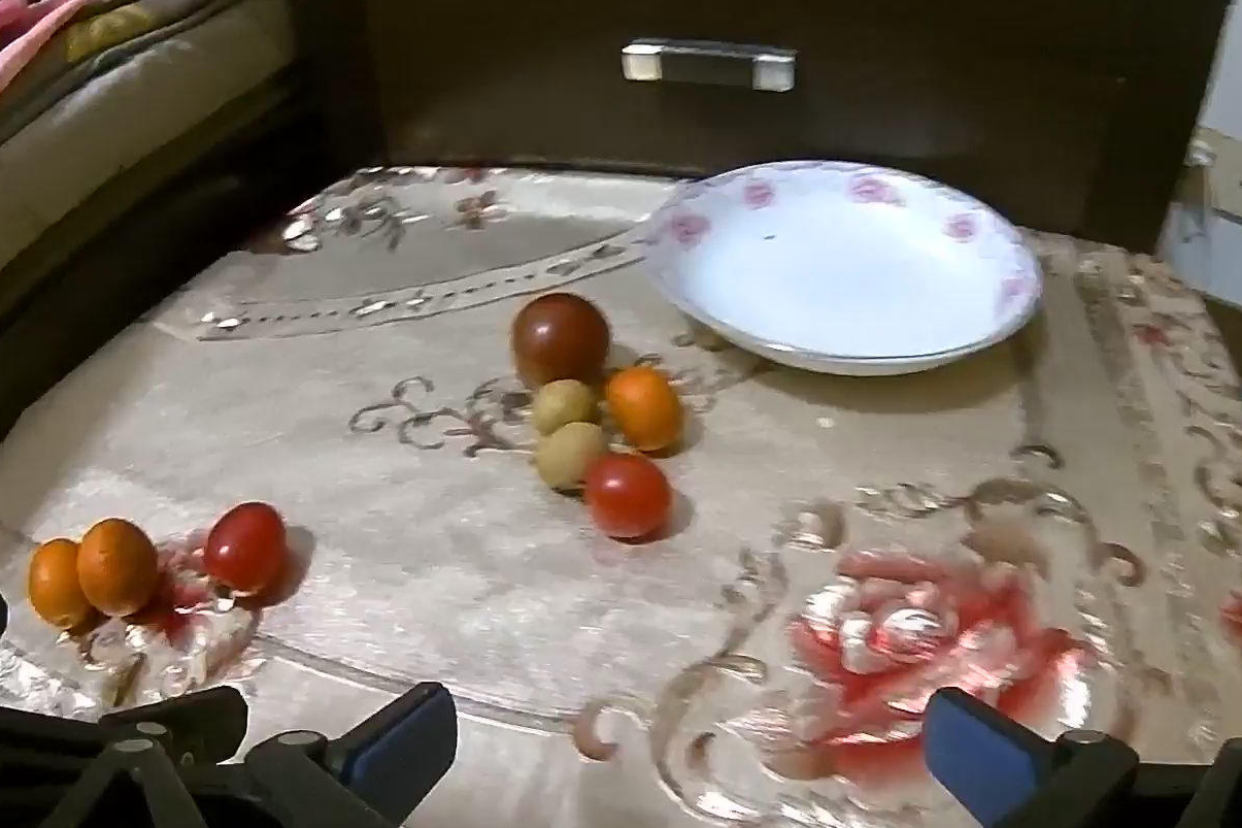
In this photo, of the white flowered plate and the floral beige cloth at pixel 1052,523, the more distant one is the white flowered plate.
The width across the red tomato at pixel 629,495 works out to 29 mm.
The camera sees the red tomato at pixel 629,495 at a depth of 250 mm.
